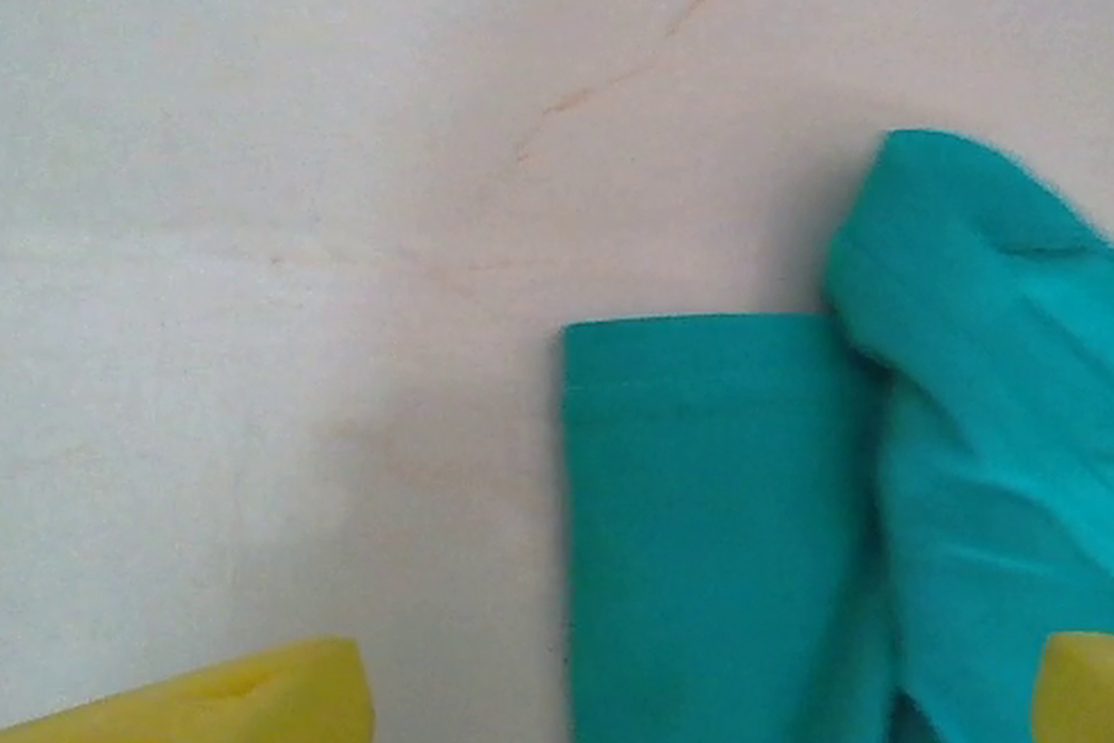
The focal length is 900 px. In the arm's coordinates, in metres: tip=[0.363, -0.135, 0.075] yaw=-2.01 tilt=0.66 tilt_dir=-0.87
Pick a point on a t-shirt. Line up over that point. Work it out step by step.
T-shirt: at (709, 554)
Spot straight below the gripper: (595, 605)
Error right in the image ≈ 0.020 m
Error up in the image ≈ 0.007 m
Image right, in the arm's axes = (cos(yaw), sin(yaw)) = (cos(-2.01), sin(-2.01)) = (-0.425, -0.905)
Image up, in the arm's axes = (-sin(yaw), cos(yaw)) = (0.905, -0.425)
Move = error right × image right + error up × image up = 0.020 × (-0.425, -0.905) + 0.007 × (0.905, -0.425) = (-0.002, -0.021) m
Target = tip + move = (0.363, -0.135) + (-0.002, -0.021) = (0.361, -0.156) m
Distance to move = √((-0.002)² + (-0.021)²) = 0.021 m
Lined up already (within 0.02 m)? 0.021 ≥ 0.02, so no
